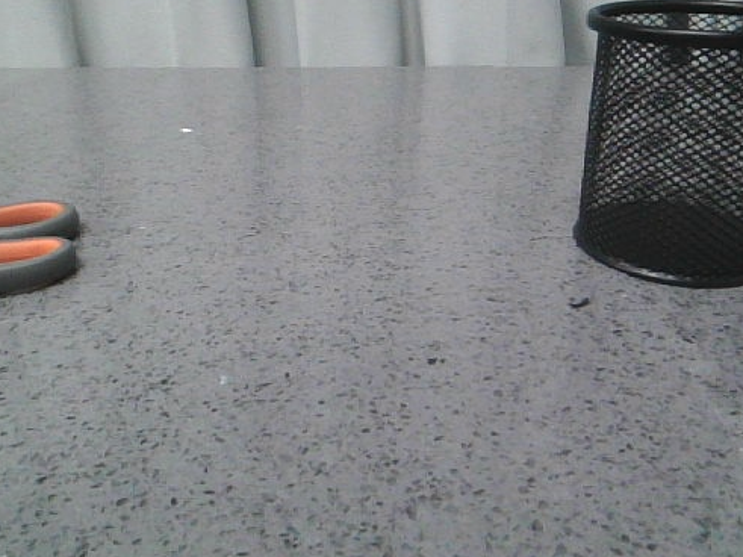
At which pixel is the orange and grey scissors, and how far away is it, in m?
(9, 248), 0.302 m
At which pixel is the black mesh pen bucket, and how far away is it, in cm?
(696, 109), 26.3 cm
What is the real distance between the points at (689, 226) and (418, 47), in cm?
48.8
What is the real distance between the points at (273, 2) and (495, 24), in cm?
21.0
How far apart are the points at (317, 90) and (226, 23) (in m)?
0.097
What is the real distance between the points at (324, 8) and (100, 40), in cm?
22.5
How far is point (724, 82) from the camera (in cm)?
25.7
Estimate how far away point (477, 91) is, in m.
0.683
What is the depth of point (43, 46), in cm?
66.4
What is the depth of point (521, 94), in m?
0.675
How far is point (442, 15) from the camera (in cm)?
66.2
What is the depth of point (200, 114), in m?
0.686
